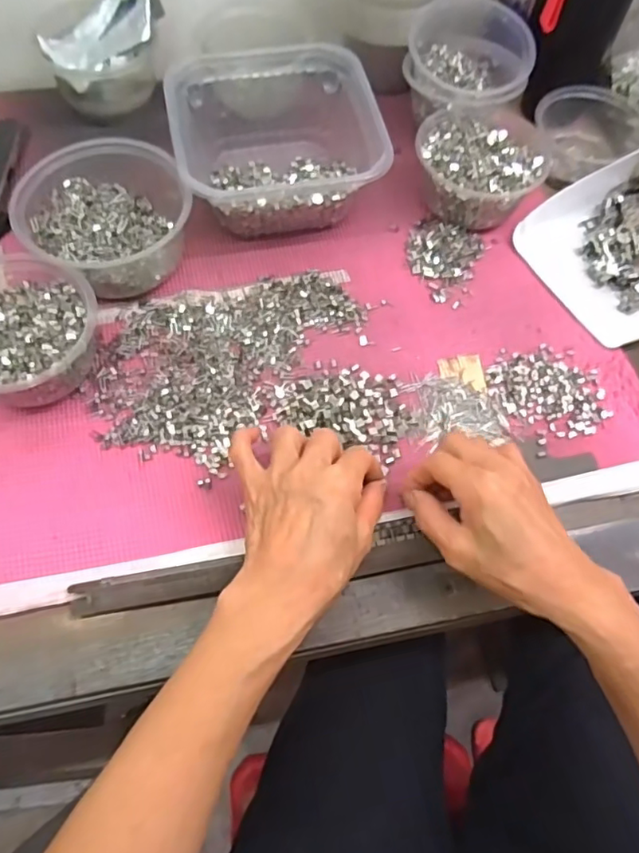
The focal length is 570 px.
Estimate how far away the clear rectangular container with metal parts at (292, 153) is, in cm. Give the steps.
Edge pixels: (170, 137), (390, 139)
Physical span ~ 20.0 cm
Span in pixels = sqrt((390 - 170)**2 + (139 - 137)**2) = 220 px
Distance from the camera = focal length * physical span / span in pixels = 570 * 20.0 / 220 = 51.8 cm
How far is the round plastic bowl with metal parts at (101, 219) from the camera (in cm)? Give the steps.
Edge pixels: (9, 214), (190, 214)
Physical span ~ 15.0 cm
Span in pixels = 190 - 9 = 181 px
Distance from the camera = focal length * physical span / span in pixels = 570 * 15.0 / 181 = 47.2 cm
